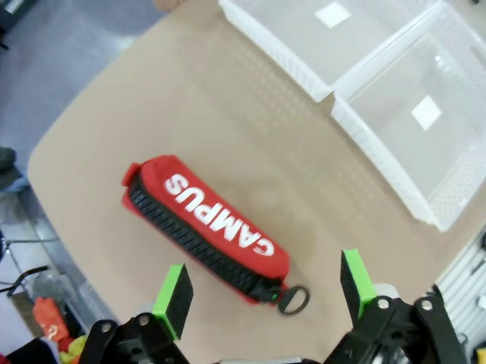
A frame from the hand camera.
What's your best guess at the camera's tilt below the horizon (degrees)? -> 85°
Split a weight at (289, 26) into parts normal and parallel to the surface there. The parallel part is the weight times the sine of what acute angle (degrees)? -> 1°
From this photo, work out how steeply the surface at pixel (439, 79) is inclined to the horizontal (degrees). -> 0°
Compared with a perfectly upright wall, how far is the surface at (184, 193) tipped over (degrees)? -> 33°
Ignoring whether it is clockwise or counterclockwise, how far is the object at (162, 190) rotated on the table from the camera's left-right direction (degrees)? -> 40°
